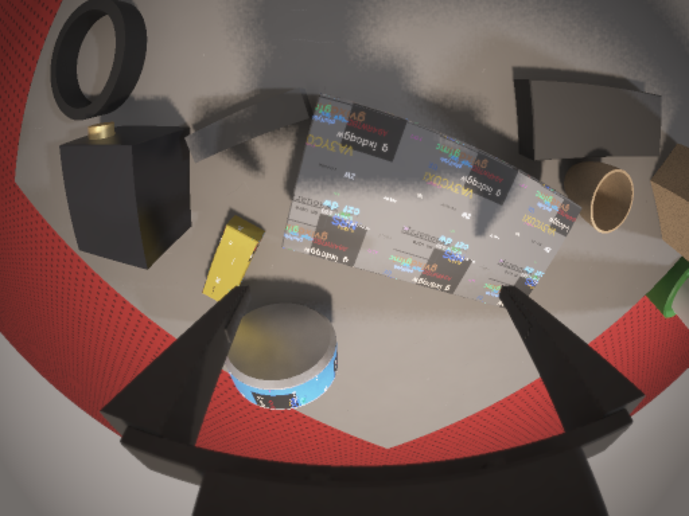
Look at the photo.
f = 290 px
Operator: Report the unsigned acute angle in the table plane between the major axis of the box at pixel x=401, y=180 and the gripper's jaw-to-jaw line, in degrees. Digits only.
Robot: 17
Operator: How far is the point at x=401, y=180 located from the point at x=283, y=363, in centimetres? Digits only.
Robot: 13.3
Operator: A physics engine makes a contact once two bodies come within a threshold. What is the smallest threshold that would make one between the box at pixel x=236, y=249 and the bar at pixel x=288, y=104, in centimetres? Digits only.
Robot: 4.6
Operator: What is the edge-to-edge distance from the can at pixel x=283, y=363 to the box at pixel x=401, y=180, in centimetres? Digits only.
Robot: 6.7
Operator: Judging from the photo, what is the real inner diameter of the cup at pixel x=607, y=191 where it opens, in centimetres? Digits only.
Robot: 4.2
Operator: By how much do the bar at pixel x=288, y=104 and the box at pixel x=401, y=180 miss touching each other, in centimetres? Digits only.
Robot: 0.6
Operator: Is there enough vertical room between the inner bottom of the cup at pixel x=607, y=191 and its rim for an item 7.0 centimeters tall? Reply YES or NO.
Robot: NO.
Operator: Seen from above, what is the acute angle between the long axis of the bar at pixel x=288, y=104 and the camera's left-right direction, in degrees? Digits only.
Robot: 16
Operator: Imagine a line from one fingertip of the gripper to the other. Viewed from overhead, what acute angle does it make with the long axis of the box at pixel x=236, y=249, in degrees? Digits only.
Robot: 58
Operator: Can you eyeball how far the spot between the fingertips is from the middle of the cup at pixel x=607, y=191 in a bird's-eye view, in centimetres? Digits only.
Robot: 16.3
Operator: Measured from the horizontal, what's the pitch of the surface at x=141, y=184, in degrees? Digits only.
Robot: 89
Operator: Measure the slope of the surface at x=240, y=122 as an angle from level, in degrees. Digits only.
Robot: 0
